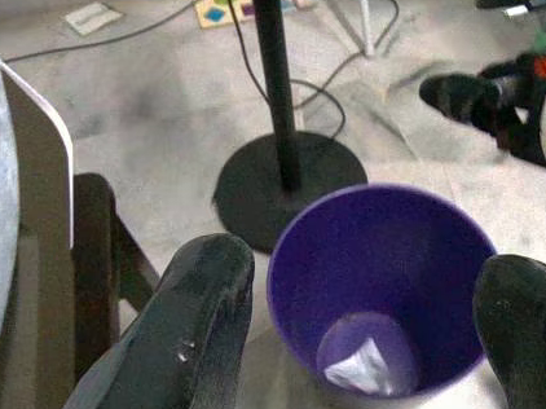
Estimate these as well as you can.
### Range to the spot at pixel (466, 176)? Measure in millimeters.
1029 mm

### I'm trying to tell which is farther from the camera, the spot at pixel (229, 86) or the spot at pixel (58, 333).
the spot at pixel (229, 86)

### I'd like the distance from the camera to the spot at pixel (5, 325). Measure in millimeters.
281 mm

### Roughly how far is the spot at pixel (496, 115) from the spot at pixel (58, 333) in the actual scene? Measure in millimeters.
284 mm

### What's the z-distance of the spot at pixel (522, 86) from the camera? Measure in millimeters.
266 mm

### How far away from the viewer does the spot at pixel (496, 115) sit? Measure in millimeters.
282 mm

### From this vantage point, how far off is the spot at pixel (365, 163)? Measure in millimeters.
1062 mm

